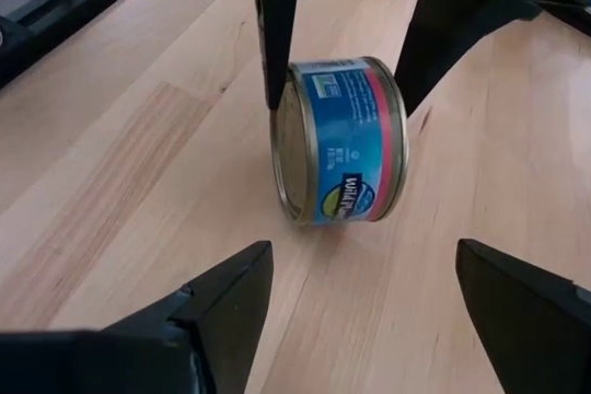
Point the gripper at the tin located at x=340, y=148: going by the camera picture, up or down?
up
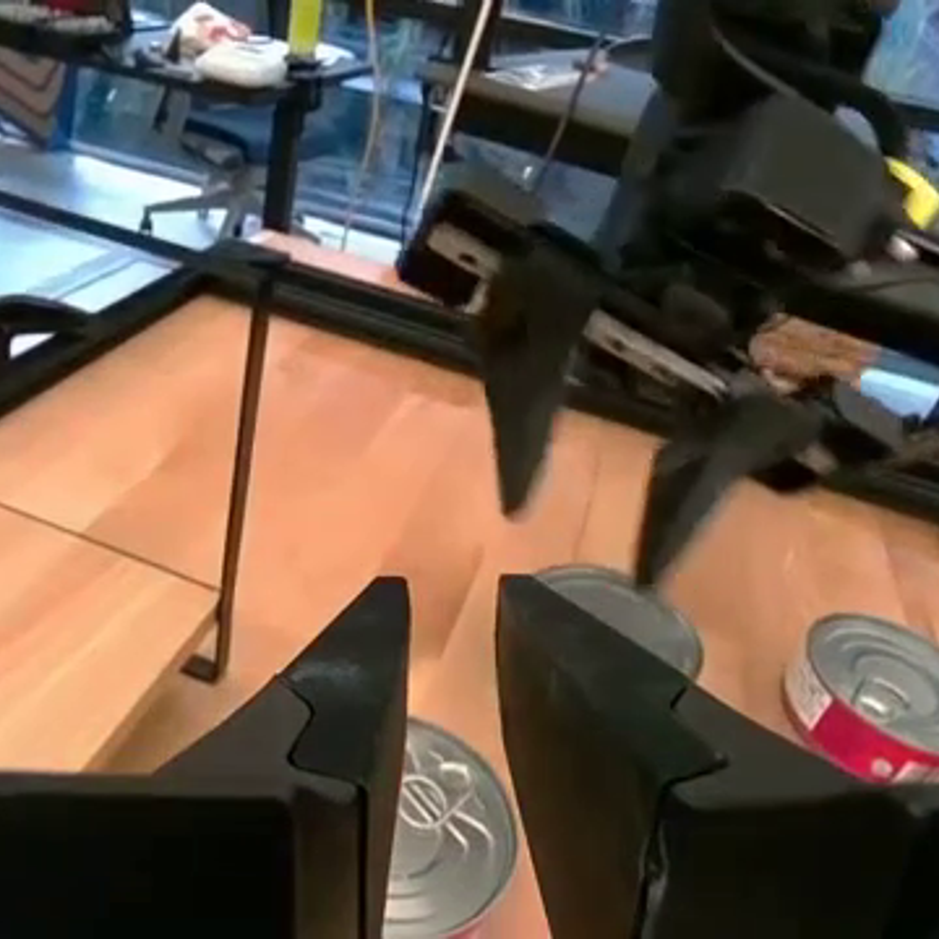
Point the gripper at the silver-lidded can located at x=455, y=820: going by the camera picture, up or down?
down
